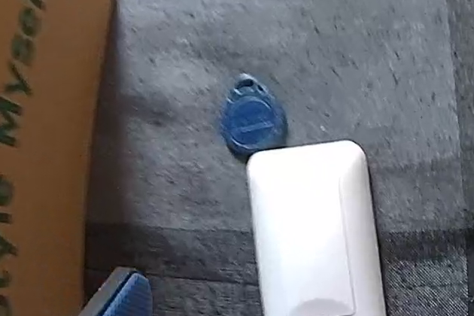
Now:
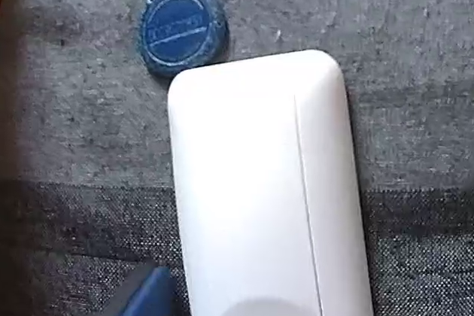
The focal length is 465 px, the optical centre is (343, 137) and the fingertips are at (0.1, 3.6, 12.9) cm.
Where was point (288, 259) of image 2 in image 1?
[332, 276]
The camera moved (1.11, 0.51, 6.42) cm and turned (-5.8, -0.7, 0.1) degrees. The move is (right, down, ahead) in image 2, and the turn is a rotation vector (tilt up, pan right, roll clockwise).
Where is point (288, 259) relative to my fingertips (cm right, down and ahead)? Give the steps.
Match in image 1: (332, 276)
Lens distortion: small
Without the rotation = (332, 276) rotated by (5.8, 0.7, -0.1) degrees = (338, 226)
Parallax in x = 338 − 288 = 50 px
Pixels from centre = 338 − 343 = -5 px
Depth = (focal length × move right − pixels from centre × move ahead) ÷ parallax = (465 × 1.11 − (-5) × 6.42) ÷ 50 = (516.15 − (-32.1)) ÷ 50 = 548.25 ÷ 50 = 11.0 cm
Right of the camera = (x − centre x) × depth ÷ focal length = (288 − 343) × 11.0 ÷ 465 = -1.3 cm
Down from the camera = (y − centre y) × depth ÷ focal length = (259 − 137) × 11.0 ÷ 465 = 2.9 cm
From the fingertips = (right, down, depth) − fingertips = (-1.3, 2.9, 11.0) − (0.1, 3.6, 12.9) = (-1.4, -0.7, -1.9) cm
Between the fingers? maybe
